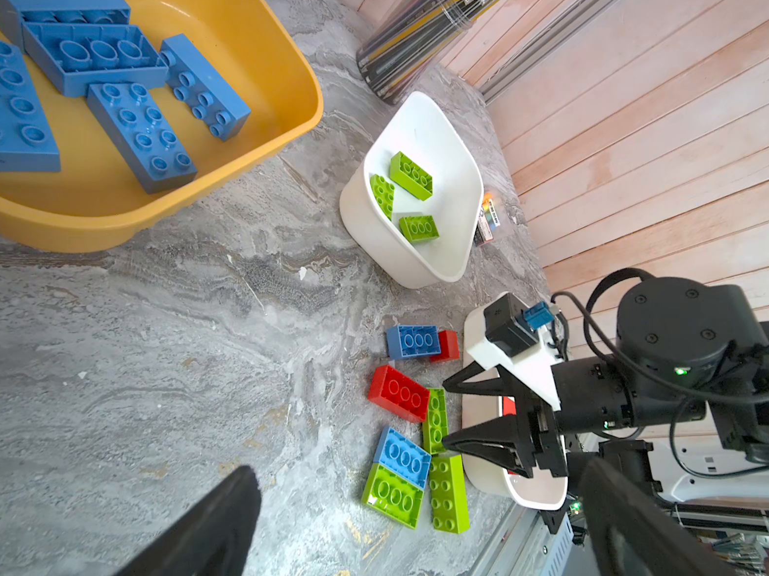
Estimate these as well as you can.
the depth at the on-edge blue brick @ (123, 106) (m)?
0.222
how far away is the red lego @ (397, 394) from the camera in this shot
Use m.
0.328
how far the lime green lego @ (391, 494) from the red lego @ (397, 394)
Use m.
0.082
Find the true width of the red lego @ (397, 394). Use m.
0.038
